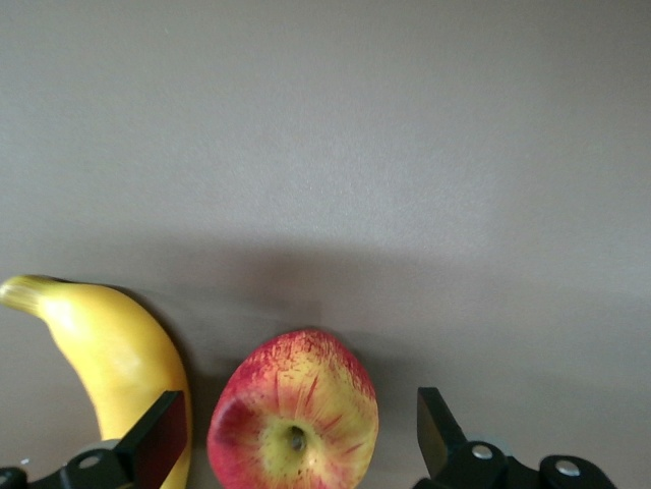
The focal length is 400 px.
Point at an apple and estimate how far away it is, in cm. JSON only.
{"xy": [295, 423], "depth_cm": 15.3}
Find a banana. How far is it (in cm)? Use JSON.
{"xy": [112, 357], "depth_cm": 17.3}
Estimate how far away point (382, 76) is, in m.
0.20
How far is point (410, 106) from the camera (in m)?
0.20
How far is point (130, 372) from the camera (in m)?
0.17
